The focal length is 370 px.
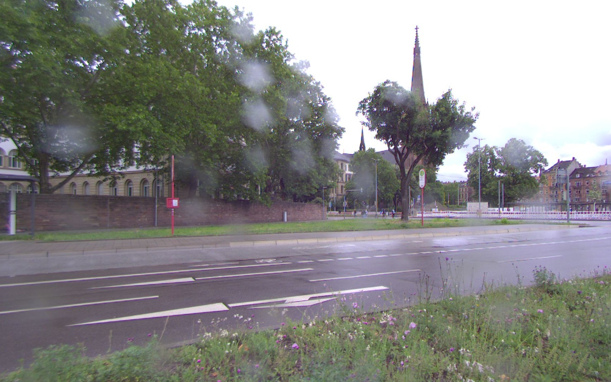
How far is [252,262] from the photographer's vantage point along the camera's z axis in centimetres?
1043

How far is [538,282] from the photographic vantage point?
5689 millimetres

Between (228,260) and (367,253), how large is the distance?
15.0 feet

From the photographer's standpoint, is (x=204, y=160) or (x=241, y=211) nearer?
(x=204, y=160)

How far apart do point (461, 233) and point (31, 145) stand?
2597cm

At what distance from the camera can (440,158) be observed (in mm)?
29506

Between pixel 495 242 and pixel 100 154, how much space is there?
30.5 meters

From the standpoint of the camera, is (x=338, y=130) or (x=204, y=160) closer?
(x=204, y=160)

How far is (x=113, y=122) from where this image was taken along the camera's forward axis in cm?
2275

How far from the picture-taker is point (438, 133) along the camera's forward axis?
89.4 feet

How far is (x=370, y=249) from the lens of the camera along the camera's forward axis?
43.8 ft

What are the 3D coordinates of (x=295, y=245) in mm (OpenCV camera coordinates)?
(-384, 2071, 14529)

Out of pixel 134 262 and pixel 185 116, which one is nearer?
pixel 134 262

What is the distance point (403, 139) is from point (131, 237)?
21.2m

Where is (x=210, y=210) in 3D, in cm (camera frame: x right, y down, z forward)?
(-873, 175, 3389)

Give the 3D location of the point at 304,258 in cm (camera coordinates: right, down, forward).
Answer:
(-3, 193, 1079)

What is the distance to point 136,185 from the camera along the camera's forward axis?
1863 inches

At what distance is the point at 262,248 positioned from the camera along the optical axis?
15.4 meters

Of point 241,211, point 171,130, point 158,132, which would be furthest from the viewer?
point 241,211

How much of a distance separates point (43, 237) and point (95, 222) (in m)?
11.8

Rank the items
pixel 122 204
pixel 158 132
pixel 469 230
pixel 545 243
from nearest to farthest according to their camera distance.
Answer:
pixel 545 243, pixel 469 230, pixel 158 132, pixel 122 204

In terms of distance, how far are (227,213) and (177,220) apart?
18.8 ft

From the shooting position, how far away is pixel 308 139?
38628mm
